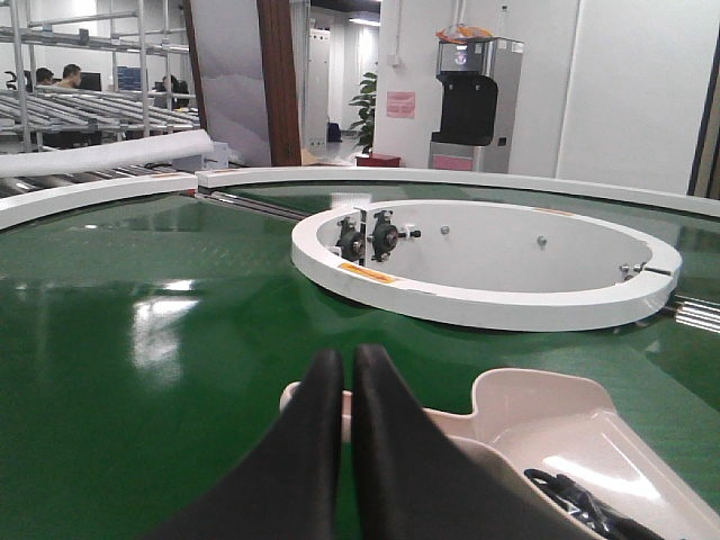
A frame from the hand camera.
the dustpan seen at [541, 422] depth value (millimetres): 450
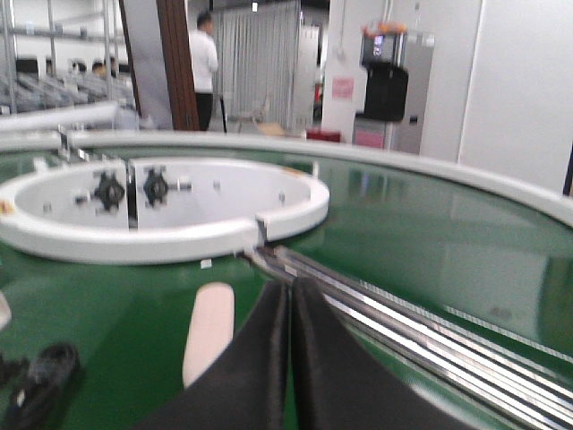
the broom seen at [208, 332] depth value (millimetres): 372
